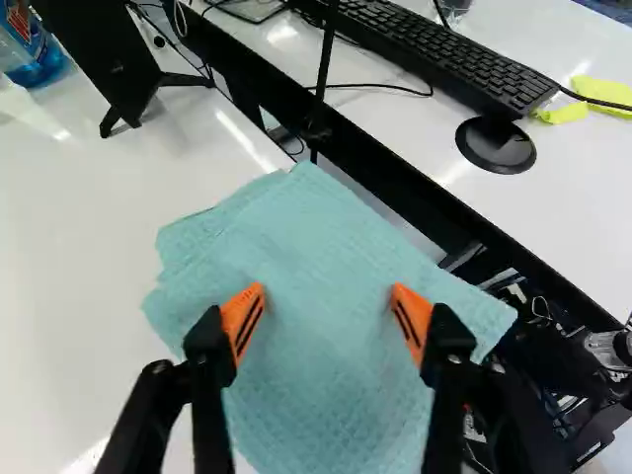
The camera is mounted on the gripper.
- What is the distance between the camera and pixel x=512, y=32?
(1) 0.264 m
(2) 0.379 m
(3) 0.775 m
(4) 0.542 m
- 2
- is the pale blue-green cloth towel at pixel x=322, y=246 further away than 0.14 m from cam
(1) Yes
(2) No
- 1
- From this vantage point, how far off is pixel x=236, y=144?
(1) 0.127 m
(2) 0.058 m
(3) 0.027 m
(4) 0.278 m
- 4
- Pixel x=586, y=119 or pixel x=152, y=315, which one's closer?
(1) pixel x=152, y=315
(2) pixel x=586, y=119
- 1
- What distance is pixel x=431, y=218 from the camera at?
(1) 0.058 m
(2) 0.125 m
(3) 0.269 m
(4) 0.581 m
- 3
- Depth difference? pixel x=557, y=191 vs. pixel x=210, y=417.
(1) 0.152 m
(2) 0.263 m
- 1
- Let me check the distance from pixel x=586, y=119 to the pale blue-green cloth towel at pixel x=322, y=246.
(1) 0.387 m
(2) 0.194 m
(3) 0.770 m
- 1
